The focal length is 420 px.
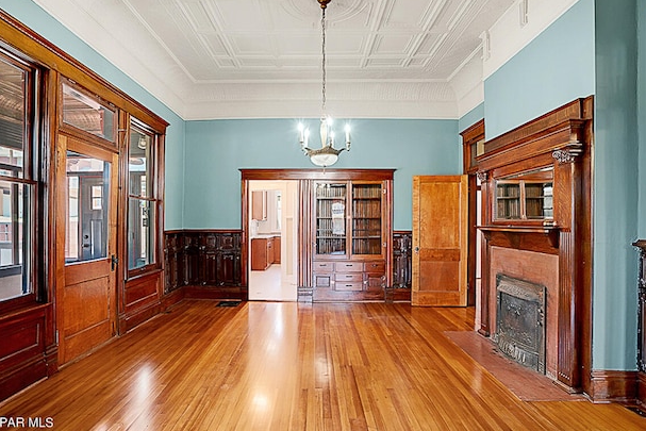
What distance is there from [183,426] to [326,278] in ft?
15.6

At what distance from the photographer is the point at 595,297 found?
3.36 m

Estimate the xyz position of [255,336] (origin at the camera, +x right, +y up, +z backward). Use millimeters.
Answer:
(-817, -1475, -5151)

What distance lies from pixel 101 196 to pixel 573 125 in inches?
187

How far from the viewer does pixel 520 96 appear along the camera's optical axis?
4.41m

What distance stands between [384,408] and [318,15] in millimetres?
4171

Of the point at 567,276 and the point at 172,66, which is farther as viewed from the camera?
the point at 172,66

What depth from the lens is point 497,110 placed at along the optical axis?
16.2 feet

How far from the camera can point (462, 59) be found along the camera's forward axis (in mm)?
6309

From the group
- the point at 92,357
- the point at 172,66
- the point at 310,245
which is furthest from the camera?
the point at 310,245

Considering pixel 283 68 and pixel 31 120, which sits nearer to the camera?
pixel 31 120

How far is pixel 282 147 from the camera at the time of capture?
7.65 meters

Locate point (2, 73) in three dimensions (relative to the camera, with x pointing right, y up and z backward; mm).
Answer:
(-2556, 1129, -3355)

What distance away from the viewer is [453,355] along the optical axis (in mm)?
4473

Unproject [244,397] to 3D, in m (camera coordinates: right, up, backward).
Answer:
(-0.63, -1.45, -3.37)

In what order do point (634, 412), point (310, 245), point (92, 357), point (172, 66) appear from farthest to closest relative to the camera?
point (310, 245)
point (172, 66)
point (92, 357)
point (634, 412)

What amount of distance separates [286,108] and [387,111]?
1813mm

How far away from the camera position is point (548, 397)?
3.41m

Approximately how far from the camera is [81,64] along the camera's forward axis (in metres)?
4.23

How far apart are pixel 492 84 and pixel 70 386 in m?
5.35

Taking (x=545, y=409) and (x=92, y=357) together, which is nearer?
(x=545, y=409)

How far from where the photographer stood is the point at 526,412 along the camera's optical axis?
124 inches

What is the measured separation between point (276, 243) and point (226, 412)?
10800 millimetres
